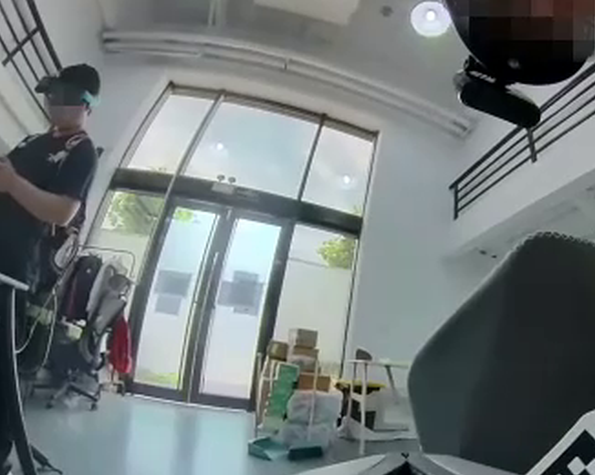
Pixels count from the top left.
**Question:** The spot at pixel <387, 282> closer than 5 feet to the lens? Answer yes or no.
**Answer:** No

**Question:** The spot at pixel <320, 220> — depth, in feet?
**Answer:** 13.3 feet

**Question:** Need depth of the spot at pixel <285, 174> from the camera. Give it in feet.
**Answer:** 14.3 feet

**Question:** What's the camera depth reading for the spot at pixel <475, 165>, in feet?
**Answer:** 11.7 feet

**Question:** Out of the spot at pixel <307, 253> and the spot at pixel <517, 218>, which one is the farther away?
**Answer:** The spot at pixel <307, 253>

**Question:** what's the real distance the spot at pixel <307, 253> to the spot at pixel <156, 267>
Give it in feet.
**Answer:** 6.6 feet

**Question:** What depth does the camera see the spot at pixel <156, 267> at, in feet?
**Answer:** 12.2 feet

